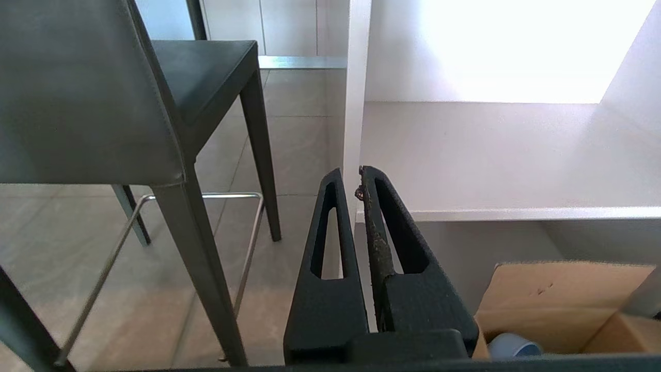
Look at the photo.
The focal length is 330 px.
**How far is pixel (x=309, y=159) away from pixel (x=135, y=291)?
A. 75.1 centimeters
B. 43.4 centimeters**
A

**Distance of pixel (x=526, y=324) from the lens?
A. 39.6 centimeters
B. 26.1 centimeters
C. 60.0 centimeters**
C

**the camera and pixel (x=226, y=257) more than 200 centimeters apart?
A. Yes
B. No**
B

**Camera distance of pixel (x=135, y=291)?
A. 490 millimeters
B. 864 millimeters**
B

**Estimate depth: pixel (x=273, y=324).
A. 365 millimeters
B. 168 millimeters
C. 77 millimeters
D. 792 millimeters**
D

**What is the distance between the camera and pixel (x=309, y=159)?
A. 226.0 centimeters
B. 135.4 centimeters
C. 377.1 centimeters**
B

